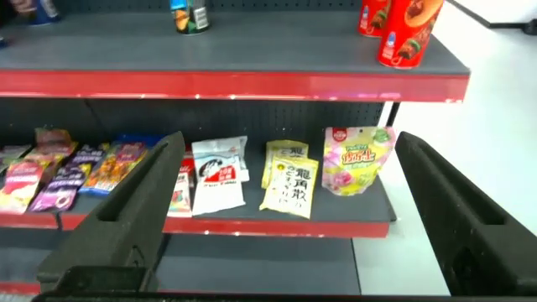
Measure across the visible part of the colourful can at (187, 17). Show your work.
True size ≈ 6.0 cm
Opposite edges: (174, 17), (207, 17)
Size in the image = 207 - 174 = 33 px
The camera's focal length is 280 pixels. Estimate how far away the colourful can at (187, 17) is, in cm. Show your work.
Depth = focal length × true size / size in the image = 280 × 6.0 / 33 = 50.9 cm
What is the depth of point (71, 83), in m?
0.418
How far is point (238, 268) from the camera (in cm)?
101.1
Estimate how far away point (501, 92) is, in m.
1.849
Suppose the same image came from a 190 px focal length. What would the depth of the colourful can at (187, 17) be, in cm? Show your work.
Depth = focal length × true size / size in the image = 190 × 6.0 / 33 = 34.5 cm
